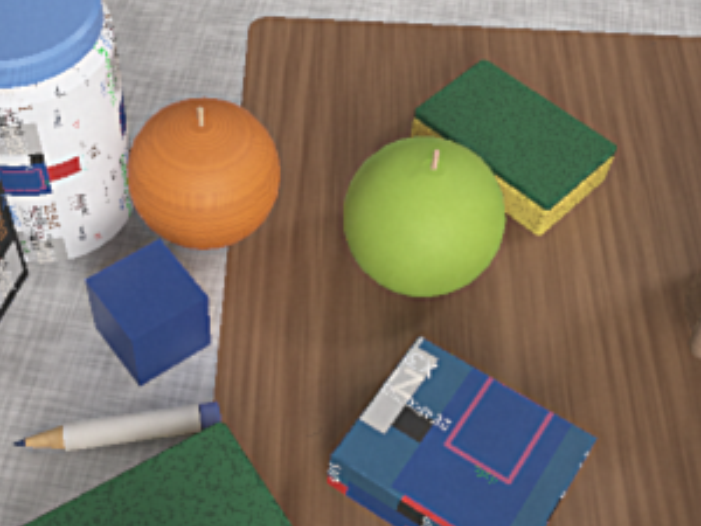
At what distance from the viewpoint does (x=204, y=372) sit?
485 mm

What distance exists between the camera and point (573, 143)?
550 millimetres

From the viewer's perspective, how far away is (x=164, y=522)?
411 millimetres

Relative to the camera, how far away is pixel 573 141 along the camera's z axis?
0.551 meters

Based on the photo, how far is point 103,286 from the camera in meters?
0.462

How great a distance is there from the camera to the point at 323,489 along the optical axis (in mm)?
455

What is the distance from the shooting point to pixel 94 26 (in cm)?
43.2

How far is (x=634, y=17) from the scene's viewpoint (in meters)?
0.653
